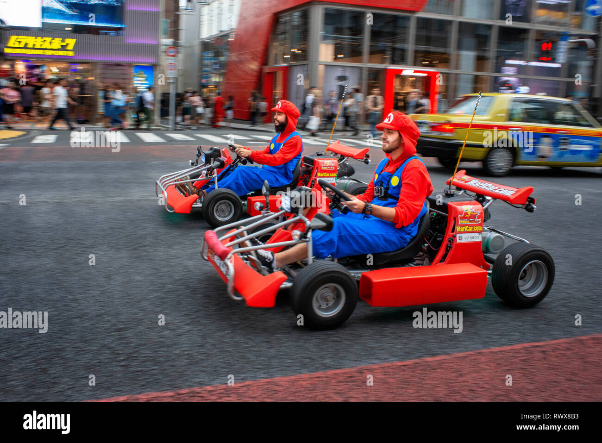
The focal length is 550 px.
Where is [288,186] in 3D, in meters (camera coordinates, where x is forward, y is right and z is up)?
(7.01, -0.16, 0.45)

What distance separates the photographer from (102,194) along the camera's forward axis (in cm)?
877

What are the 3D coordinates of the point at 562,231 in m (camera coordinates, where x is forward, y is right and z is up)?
(7.51, 3.57, -0.14)

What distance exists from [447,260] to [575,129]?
8.94 metres

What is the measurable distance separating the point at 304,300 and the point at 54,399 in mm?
1641

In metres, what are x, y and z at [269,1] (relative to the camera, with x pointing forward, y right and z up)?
(27.36, -1.58, 10.98)

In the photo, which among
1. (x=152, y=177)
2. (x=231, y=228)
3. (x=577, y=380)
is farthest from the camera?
(x=152, y=177)

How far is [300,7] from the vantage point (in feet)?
81.4

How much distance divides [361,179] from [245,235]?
642 cm

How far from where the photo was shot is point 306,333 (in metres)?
3.98

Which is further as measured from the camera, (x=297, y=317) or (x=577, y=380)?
(x=297, y=317)

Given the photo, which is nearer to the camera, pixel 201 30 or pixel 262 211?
pixel 262 211

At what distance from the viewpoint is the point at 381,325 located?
4.20 metres

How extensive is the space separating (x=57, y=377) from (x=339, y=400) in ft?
5.45

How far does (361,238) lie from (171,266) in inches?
83.7

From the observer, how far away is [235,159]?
24.2 ft

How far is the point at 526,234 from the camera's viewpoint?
7.24 metres

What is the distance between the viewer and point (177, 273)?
206 inches

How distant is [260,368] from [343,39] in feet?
74.9

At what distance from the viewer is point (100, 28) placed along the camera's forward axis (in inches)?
1049

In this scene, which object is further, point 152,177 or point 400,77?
point 400,77

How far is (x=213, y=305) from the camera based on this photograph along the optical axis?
448cm

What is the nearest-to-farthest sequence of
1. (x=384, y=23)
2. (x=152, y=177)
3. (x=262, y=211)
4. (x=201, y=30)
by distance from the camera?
(x=262, y=211), (x=152, y=177), (x=384, y=23), (x=201, y=30)
